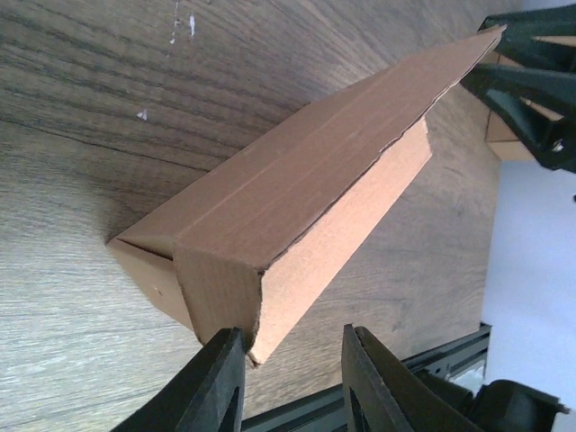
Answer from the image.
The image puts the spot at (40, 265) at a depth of 16.5 cm.
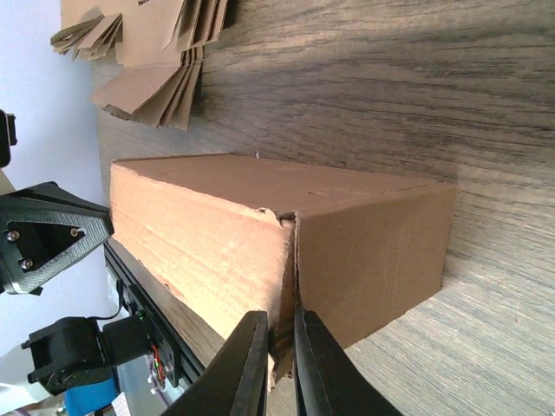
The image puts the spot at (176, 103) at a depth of 29.0 cm.
